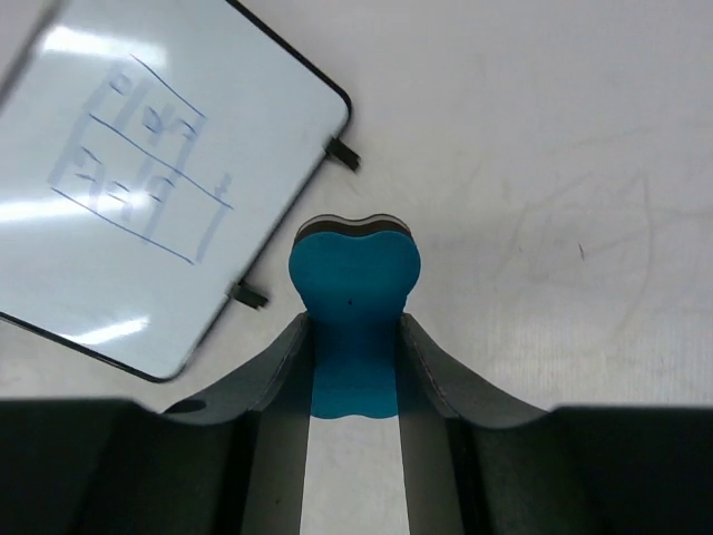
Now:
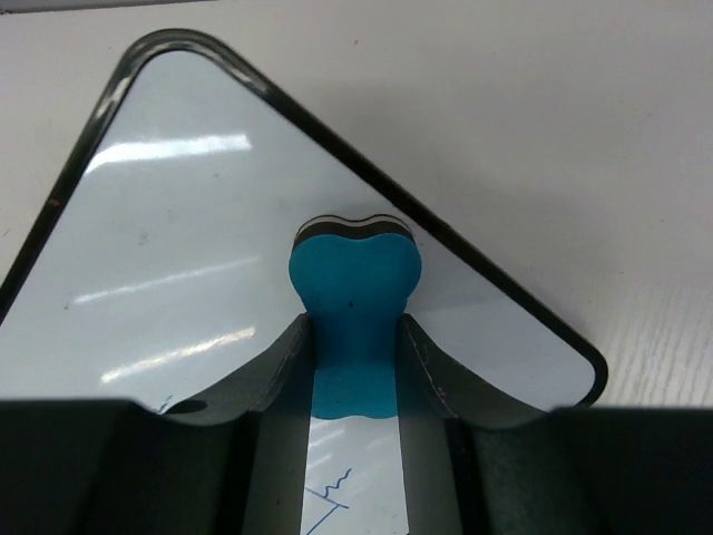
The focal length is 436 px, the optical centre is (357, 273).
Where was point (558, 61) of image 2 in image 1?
out of view
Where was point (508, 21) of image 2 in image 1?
out of view
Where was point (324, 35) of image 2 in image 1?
out of view
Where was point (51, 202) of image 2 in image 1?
out of view
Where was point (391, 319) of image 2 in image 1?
on the gripper
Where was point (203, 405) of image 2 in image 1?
on the gripper
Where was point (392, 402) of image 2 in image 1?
on the gripper
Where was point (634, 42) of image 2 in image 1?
out of view
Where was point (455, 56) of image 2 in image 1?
out of view
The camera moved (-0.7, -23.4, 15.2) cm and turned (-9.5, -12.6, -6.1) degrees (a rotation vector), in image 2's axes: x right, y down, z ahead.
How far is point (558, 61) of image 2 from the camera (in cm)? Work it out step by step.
Match in image 1: out of view, so can't triangulate
Depth by eye ≈ 20.5 cm
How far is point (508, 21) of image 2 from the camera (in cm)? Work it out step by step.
Match in image 1: out of view, so can't triangulate
Depth by eye ≈ 21.5 cm
